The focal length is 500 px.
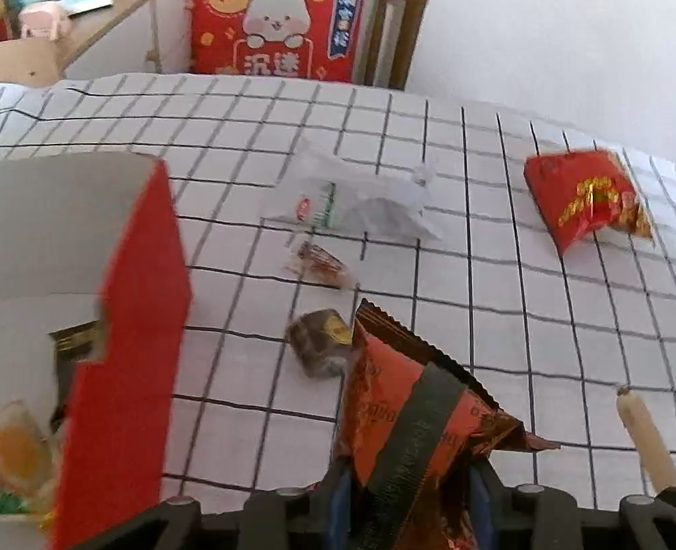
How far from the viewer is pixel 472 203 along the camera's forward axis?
0.393m

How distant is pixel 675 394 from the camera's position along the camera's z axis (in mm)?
281

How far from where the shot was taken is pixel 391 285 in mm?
329

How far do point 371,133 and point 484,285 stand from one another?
19.2cm

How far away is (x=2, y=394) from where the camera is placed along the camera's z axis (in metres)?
0.256

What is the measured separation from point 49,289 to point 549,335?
340 millimetres

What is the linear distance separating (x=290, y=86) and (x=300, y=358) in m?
0.337

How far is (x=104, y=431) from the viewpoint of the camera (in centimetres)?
17.1

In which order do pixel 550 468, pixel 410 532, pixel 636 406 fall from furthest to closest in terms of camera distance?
pixel 550 468 > pixel 636 406 > pixel 410 532

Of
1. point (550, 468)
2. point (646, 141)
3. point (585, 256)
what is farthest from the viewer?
point (646, 141)

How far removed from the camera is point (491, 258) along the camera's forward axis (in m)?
0.353

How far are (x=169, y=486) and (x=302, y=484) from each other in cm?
7.1

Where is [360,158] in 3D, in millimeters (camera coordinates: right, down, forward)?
(17, -100, 423)

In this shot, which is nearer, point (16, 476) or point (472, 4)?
point (16, 476)

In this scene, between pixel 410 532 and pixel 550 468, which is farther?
pixel 550 468

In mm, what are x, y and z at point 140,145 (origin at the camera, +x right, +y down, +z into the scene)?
(-183, -123, 428)

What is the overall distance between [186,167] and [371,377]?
31.6 cm

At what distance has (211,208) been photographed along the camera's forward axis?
372mm

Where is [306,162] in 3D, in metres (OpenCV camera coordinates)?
(-0.025, -0.085, 0.371)

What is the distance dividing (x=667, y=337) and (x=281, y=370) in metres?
0.280

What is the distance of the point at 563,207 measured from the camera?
0.355 m

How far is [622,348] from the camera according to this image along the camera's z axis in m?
0.306

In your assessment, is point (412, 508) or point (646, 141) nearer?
point (412, 508)
